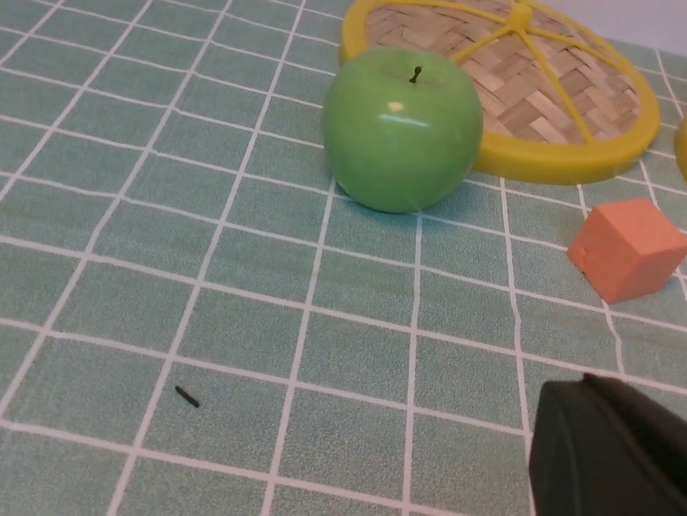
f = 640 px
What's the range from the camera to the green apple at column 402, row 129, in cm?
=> 28.2cm.
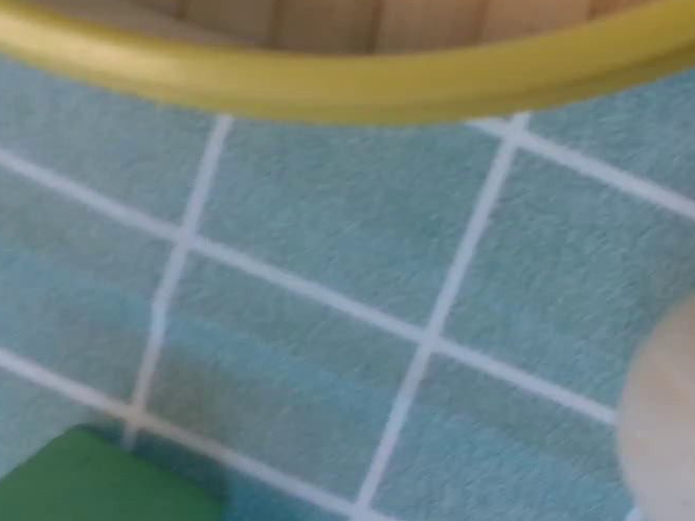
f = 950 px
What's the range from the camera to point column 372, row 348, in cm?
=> 18.9cm.
